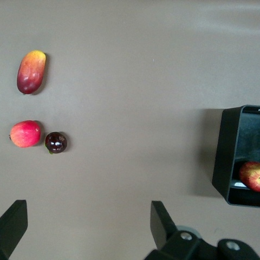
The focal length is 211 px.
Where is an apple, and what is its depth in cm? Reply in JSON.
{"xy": [257, 176], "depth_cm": 52.2}
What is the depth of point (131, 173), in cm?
61.1
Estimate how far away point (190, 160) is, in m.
0.596
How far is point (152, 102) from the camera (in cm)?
58.4
